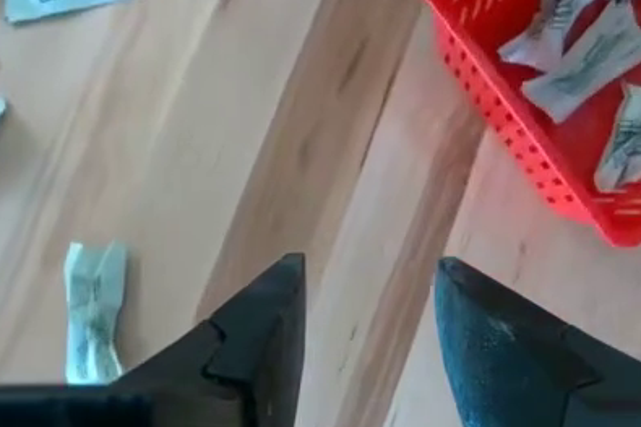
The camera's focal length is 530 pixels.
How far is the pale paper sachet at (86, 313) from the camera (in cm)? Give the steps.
True size ≈ 2.0 cm
Opposite edges: (68, 313), (119, 313)
Apparent size = 119 - 68 = 51 px
Depth = focal length * true size / apparent size = 530 * 2.0 / 51 = 20.8 cm
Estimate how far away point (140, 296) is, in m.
0.220
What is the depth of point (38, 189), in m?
0.227
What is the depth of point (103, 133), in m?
0.230
